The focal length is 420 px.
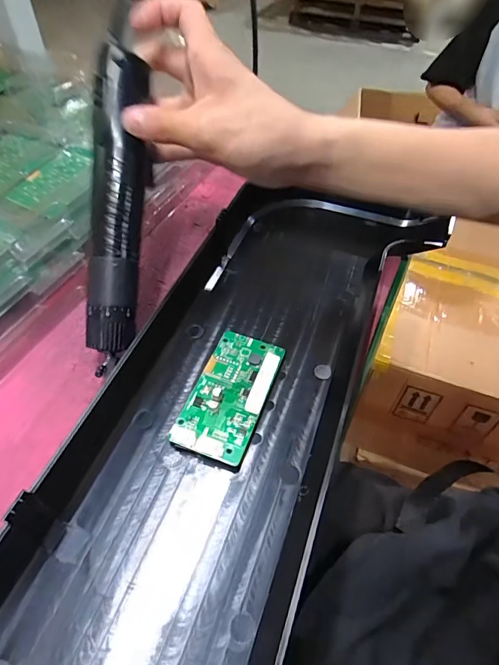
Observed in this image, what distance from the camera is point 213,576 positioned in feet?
0.729

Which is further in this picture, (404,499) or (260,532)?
(404,499)

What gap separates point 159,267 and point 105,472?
0.187 m

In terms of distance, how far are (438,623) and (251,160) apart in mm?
384

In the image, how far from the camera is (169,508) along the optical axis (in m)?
0.246

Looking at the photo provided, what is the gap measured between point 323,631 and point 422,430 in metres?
0.414

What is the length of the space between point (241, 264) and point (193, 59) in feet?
0.524

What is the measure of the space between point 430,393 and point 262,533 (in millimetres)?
466

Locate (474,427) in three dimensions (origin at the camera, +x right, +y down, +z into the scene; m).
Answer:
(0.340, 0.143, 0.644)

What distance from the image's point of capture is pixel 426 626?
34.8cm

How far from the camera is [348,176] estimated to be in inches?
11.01

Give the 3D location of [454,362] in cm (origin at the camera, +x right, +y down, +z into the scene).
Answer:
(30.3, 4.4, 62.9)

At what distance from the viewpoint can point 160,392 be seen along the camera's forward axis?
29.2 centimetres

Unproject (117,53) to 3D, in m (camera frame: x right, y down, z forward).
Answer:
(-0.084, -0.179, 0.266)

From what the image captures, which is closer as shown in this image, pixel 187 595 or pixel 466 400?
pixel 187 595

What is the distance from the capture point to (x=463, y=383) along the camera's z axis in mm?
602

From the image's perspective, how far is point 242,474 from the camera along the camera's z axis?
0.847ft

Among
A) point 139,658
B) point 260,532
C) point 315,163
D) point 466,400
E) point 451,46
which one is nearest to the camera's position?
point 139,658

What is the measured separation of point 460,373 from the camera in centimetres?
61.5

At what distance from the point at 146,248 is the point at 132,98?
139 mm

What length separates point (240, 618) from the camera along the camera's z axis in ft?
0.696

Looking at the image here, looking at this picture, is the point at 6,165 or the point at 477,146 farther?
the point at 6,165

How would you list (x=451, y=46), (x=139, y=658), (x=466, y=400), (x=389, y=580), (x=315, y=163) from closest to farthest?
(x=139, y=658), (x=315, y=163), (x=389, y=580), (x=466, y=400), (x=451, y=46)
